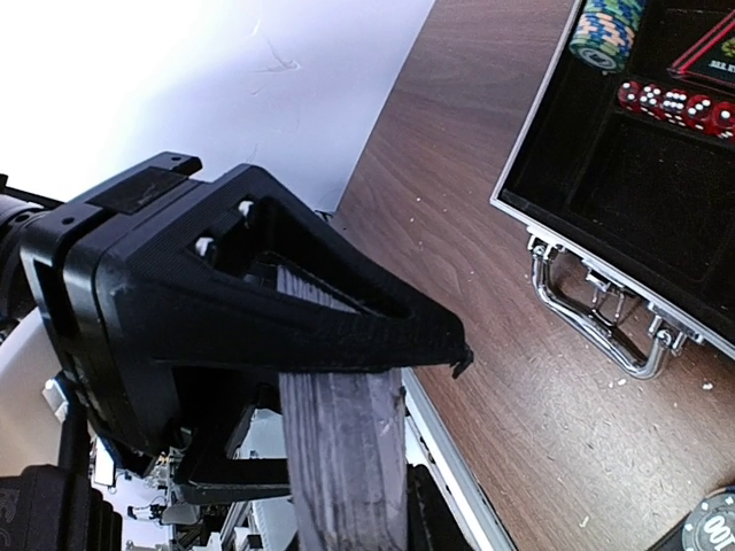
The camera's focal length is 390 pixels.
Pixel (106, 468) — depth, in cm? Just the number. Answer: 261.5
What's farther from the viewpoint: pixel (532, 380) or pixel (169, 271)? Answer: pixel (532, 380)
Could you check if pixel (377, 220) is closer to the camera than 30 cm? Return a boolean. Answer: false
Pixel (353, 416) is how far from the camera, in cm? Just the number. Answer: 7.5
